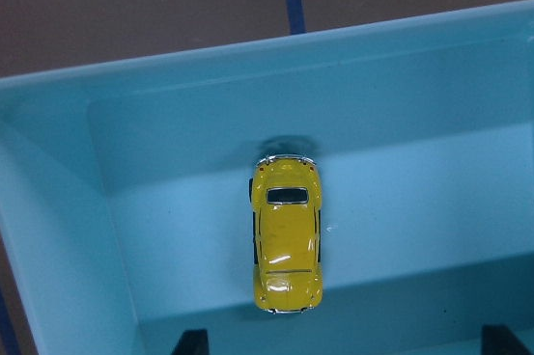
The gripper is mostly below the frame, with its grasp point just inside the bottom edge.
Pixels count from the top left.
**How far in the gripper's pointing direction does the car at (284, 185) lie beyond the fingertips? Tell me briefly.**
The car at (284, 185): 125 millimeters.

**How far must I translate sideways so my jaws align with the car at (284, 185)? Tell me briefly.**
Estimate: 28 millimeters to the left.

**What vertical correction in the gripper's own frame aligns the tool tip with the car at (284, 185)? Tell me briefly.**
Move the gripper 41 millimeters up.

